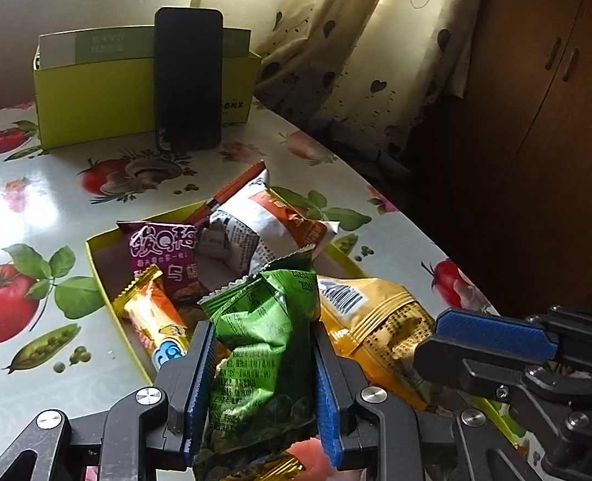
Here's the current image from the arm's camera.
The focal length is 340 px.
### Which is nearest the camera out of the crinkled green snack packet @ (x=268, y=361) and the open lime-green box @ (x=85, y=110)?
The crinkled green snack packet.

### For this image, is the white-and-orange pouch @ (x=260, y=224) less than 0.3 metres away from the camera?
Yes.

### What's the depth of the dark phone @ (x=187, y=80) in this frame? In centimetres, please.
31.2 centimetres.

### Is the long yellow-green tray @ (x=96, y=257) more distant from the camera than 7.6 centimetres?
Yes.

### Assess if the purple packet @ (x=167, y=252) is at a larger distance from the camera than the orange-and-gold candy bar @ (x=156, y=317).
Yes.

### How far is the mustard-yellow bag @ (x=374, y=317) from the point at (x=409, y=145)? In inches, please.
36.2 inches.

